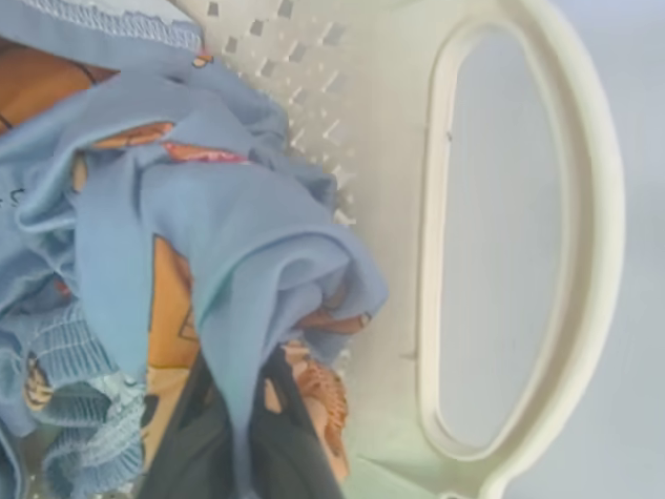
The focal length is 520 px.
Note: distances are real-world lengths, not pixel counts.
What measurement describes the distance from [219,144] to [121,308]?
4.2 centimetres

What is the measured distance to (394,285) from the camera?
0.13 m

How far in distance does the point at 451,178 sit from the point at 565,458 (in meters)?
0.39

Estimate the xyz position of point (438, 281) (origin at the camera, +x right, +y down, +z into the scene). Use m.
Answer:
(0.024, 0.007, 0.123)

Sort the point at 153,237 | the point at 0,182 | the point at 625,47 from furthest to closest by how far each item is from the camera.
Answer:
the point at 625,47
the point at 0,182
the point at 153,237

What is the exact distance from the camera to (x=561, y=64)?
10.4 centimetres

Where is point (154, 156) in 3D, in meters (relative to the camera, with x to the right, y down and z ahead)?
(-0.038, -0.020, 0.107)

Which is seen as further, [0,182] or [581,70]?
[0,182]

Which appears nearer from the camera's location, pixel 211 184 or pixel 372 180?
pixel 211 184

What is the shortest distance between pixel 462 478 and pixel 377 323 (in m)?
0.04

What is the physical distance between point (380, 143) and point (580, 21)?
0.35 meters

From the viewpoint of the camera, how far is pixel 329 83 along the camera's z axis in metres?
0.14

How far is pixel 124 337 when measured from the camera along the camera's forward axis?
102 millimetres

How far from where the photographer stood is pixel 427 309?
4.93 inches

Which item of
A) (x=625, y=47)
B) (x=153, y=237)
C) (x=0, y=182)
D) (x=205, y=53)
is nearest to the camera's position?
(x=153, y=237)

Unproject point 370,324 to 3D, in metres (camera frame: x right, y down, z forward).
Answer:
(0.009, 0.019, 0.135)

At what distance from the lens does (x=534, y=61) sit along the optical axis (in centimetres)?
10.7

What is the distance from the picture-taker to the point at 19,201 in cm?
13.1

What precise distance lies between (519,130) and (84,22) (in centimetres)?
12.6

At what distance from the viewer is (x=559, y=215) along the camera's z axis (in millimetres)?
110

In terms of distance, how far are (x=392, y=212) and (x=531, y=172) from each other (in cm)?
3.2

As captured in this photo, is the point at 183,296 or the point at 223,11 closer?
the point at 183,296

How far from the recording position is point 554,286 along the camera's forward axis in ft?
0.35
